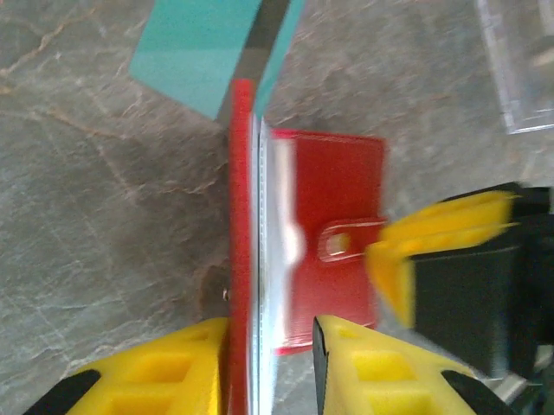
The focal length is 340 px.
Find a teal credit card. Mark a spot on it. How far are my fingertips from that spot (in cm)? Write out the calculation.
Where the fingertips would meet: at (277, 334), depth ≈ 9.4 cm
Teal credit card: at (199, 45), depth ≈ 12.9 cm
Ahead = object depth − fingertip depth = 12.9 − 9.4 = 3.5 cm
Right of the fingertips ≈ -2.9 cm
Down from the fingertips ≈ -9.7 cm
Distance = √(ahead² + right² + down²) = √(3.5² + (-2.9)² + (-9.7)²) = 10.7 cm
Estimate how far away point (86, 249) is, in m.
0.12
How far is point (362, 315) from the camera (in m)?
0.17
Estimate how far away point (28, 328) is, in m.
0.11
